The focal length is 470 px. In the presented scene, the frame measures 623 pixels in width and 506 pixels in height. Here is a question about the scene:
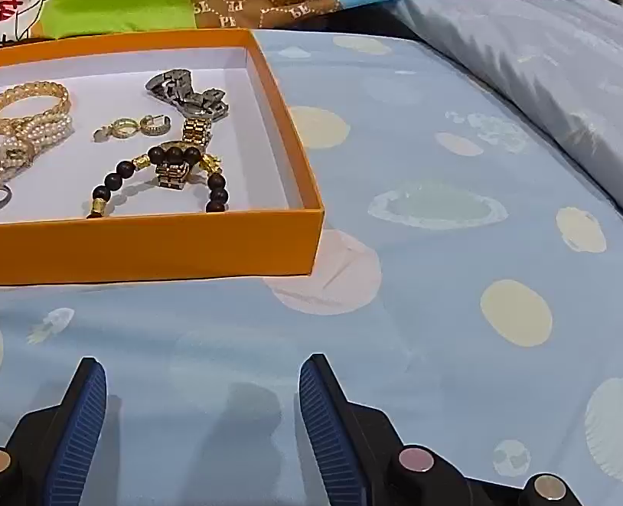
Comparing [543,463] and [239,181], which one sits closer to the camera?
[543,463]

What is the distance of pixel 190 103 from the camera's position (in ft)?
0.866

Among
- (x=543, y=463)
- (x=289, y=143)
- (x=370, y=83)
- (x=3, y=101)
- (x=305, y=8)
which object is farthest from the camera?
(x=305, y=8)

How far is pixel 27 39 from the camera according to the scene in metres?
0.345

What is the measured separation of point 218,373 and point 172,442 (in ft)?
0.091

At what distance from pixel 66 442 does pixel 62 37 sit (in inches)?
16.18

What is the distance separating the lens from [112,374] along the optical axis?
0.139 meters

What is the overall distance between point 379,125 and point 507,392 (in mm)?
177

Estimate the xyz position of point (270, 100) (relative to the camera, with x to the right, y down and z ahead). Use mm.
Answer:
(-20, -81, 245)

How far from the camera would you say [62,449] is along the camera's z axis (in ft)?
0.246

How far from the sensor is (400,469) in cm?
7.8

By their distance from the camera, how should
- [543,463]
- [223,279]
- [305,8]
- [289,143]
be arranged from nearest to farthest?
[543,463] → [223,279] → [289,143] → [305,8]

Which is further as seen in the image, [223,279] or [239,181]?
[239,181]

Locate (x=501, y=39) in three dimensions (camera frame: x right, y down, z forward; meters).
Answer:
(0.171, -0.176, 0.353)

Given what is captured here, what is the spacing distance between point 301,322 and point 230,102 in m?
0.167

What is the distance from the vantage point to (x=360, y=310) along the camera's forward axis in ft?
0.573

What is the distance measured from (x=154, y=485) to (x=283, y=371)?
5.5 cm

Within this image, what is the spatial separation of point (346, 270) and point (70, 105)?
0.201 m

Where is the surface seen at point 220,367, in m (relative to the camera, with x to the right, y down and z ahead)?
(-0.029, 0.037, 0.148)

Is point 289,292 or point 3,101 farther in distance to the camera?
point 3,101

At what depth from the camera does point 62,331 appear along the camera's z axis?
145 millimetres

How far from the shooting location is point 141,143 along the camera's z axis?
236mm

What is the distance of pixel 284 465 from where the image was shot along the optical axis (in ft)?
0.422
